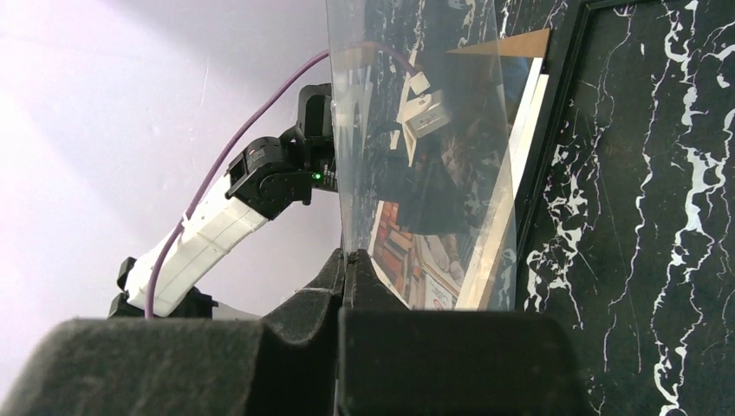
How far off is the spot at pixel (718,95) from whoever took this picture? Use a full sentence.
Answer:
The picture puts the spot at pixel (718,95) at a depth of 0.268 metres.
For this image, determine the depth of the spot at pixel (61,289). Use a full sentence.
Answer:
The estimated depth of the spot at pixel (61,289) from the camera is 0.731 metres.
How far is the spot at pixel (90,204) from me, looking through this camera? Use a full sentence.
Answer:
The distance from the camera to the spot at pixel (90,204) is 0.725 metres.
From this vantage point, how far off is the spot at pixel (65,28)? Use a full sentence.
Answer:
The camera is separated from the spot at pixel (65,28) by 0.663 metres.
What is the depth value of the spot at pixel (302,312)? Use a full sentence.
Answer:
The camera is separated from the spot at pixel (302,312) by 0.082 metres.
